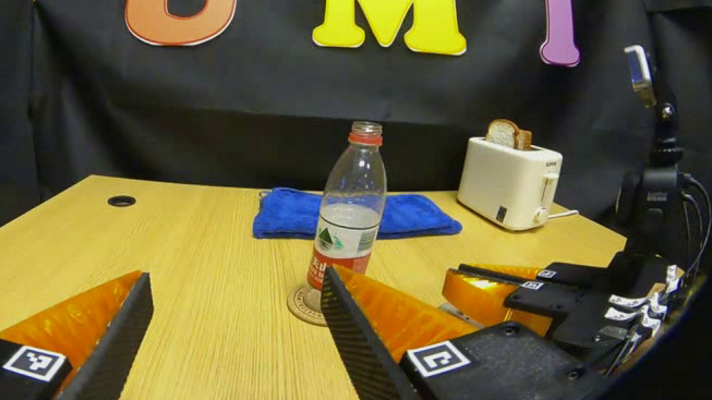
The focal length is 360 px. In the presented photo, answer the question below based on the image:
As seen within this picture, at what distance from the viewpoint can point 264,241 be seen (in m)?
0.48

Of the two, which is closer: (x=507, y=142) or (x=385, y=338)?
(x=385, y=338)

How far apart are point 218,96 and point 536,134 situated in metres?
0.74

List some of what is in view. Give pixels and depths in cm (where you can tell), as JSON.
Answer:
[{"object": "round coaster", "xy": [300, 304], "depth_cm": 34.1}, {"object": "white toaster", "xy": [509, 182], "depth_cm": 58.1}, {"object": "clear water bottle", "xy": [346, 223]}]

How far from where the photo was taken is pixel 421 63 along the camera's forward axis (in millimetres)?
660

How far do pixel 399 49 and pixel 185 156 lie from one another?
52.1 cm

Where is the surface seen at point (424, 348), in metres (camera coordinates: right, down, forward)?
(0.023, 0.049, 0.092)

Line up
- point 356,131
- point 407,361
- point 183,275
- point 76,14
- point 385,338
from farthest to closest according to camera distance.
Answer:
point 76,14, point 183,275, point 356,131, point 385,338, point 407,361

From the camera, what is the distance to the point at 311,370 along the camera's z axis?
257 mm

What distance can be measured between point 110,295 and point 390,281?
0.35 m

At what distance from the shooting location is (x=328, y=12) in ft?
1.98

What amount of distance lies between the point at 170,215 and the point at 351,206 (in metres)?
0.35

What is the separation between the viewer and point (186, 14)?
1.809 feet

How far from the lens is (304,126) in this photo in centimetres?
66.9

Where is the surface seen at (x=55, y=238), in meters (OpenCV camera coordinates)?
(-0.385, 0.085, 0.331)

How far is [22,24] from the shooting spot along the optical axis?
388 mm

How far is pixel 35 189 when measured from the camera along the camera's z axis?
550mm
